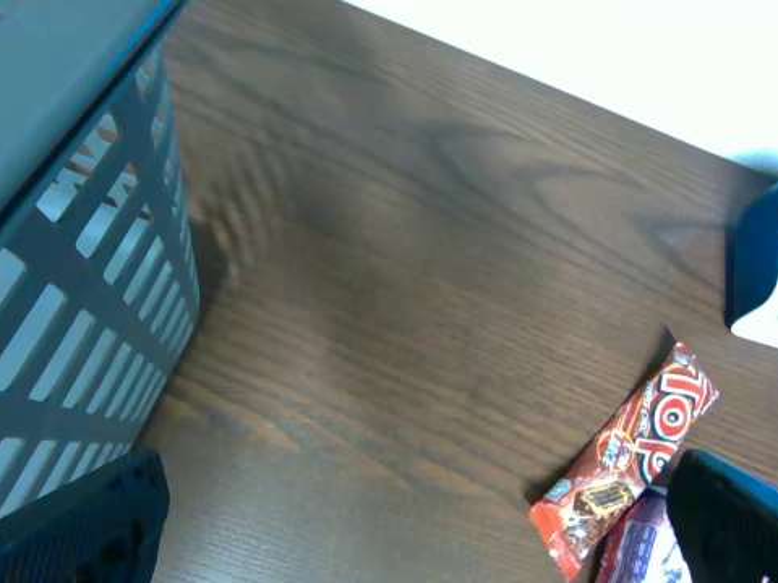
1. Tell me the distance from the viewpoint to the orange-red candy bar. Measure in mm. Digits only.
327
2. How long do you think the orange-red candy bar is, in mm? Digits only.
161
